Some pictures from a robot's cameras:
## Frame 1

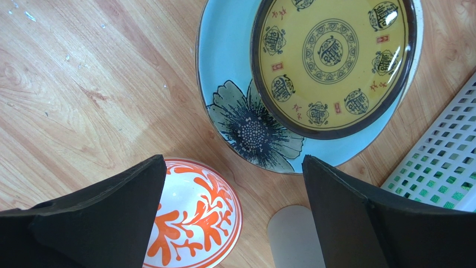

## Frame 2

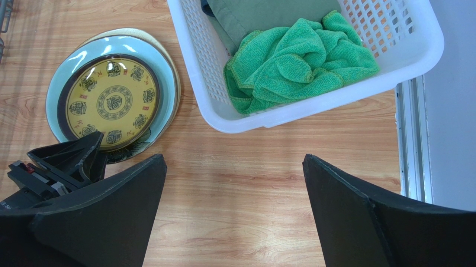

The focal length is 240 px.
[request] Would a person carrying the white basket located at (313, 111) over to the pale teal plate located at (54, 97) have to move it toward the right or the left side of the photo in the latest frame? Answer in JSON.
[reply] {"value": "left"}
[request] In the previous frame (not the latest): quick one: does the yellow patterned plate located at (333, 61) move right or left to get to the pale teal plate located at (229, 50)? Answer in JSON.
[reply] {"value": "left"}
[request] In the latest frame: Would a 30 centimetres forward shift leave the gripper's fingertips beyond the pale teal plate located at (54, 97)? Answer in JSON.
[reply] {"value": true}
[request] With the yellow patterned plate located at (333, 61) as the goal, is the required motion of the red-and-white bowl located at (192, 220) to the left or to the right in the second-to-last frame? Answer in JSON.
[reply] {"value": "right"}
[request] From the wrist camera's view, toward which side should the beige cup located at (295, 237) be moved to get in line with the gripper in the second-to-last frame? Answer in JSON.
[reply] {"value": "left"}
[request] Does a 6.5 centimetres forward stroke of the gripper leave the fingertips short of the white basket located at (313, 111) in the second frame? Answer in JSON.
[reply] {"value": true}
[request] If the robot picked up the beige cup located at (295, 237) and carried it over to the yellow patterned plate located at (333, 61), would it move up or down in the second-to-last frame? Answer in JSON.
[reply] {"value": "up"}
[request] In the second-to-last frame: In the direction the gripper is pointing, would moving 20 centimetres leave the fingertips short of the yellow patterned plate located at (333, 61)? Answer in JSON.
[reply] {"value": false}
